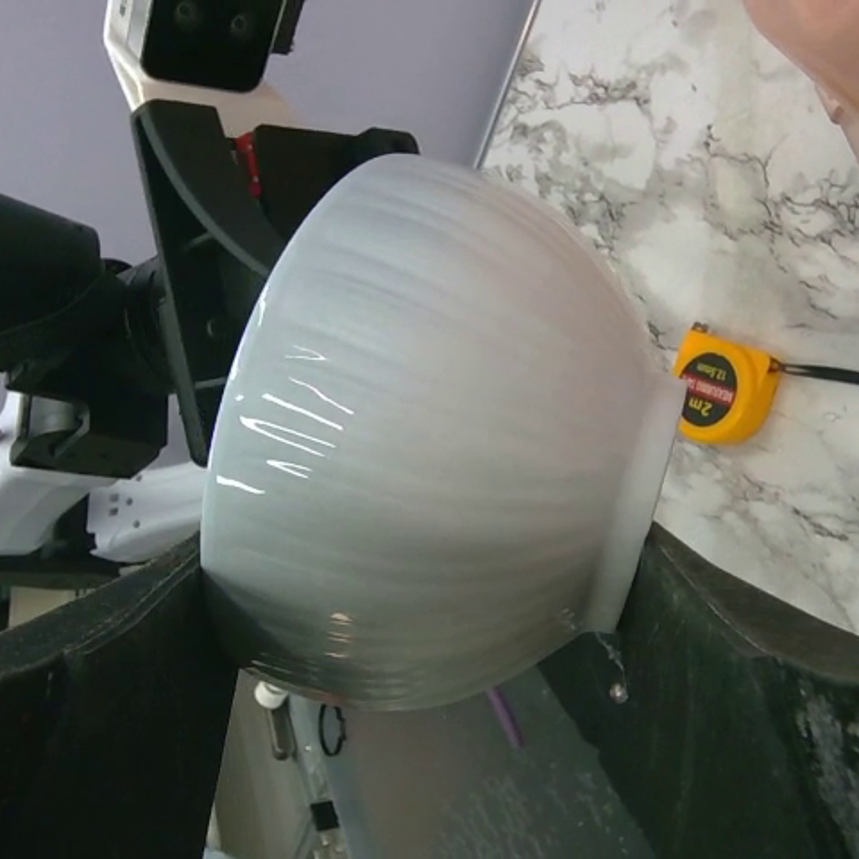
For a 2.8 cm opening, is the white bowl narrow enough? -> no
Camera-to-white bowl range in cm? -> 9.9
